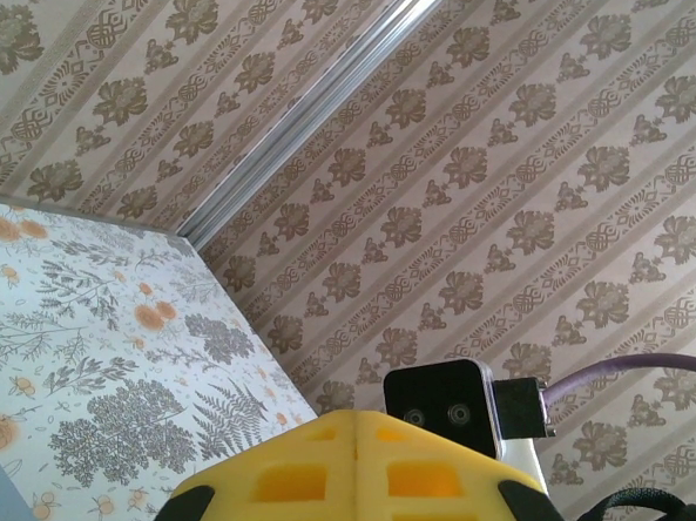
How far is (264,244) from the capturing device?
815 millimetres

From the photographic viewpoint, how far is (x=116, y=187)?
65.4cm

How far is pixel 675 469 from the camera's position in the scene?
59.5 centimetres

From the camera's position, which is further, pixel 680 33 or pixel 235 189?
pixel 235 189

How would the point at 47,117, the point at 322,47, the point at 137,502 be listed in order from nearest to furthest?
the point at 137,502
the point at 47,117
the point at 322,47

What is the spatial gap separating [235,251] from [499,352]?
48.3 centimetres

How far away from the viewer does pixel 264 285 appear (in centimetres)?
80.8

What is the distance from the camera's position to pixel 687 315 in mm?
605

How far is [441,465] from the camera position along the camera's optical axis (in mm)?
70

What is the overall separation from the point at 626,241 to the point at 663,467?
1.003ft

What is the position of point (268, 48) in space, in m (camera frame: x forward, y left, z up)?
(0.644, 0.113, 0.299)

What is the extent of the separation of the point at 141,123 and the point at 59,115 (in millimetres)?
103

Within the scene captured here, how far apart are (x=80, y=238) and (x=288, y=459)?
0.595 meters

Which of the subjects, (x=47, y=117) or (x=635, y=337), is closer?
(x=47, y=117)

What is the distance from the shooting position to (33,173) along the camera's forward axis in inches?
21.50

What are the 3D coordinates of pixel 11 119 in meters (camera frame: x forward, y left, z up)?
(0.480, 0.357, 0.150)

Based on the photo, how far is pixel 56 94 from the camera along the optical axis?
0.492m

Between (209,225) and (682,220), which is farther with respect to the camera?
(209,225)

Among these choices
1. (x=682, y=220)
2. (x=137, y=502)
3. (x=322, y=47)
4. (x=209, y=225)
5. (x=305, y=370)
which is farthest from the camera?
(x=209, y=225)

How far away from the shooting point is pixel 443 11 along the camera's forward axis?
0.748 meters

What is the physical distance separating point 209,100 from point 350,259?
1.060 feet

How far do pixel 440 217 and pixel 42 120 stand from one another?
539mm

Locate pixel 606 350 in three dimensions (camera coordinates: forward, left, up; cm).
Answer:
(63.2, -36.0, -12.5)
